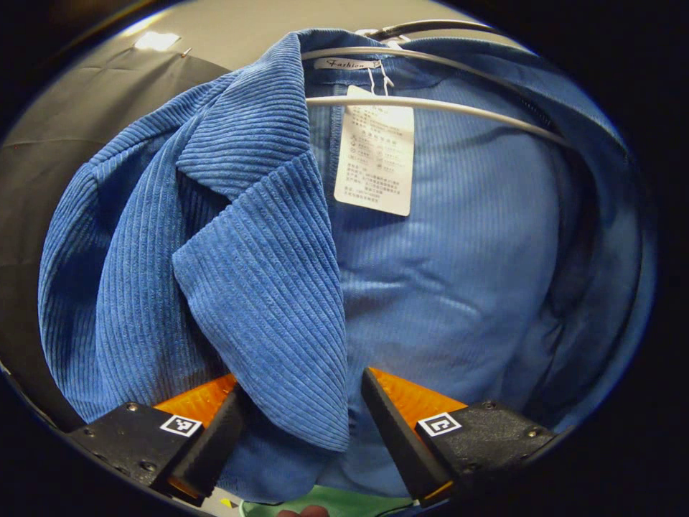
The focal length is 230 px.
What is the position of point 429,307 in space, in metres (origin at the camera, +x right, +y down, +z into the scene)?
(0.055, 0.035, 0.137)

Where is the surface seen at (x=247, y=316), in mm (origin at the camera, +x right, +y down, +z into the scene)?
(-35, 24, 77)

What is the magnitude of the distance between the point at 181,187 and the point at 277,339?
0.09 metres

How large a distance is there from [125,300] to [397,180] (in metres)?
0.16

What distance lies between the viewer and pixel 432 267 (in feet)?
0.44

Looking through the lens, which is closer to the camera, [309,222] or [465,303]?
[309,222]

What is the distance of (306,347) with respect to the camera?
8.4cm

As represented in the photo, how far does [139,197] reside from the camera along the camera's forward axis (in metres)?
0.07

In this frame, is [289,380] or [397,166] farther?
[397,166]

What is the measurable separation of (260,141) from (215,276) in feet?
0.21

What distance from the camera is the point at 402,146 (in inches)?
5.14

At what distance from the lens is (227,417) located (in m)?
0.07

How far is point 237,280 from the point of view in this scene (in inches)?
3.01

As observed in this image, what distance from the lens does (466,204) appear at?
0.13m

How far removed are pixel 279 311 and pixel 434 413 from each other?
88 millimetres

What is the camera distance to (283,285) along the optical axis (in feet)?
0.27

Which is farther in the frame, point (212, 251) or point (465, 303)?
point (465, 303)
